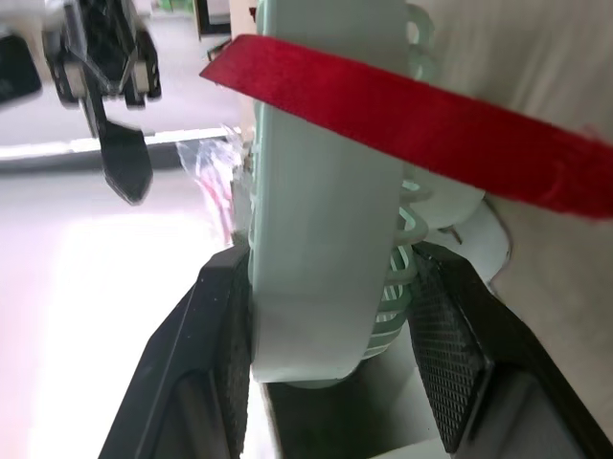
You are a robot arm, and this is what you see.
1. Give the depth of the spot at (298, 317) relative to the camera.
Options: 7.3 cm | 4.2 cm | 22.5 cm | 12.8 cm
7.3 cm
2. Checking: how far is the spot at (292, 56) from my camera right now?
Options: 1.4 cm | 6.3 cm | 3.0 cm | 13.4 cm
6.3 cm
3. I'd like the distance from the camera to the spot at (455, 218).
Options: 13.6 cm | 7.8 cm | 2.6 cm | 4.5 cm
13.6 cm
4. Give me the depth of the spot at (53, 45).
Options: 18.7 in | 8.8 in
8.8 in
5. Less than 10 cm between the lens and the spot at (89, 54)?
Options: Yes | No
No
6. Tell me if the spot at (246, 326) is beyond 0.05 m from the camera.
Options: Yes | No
Yes
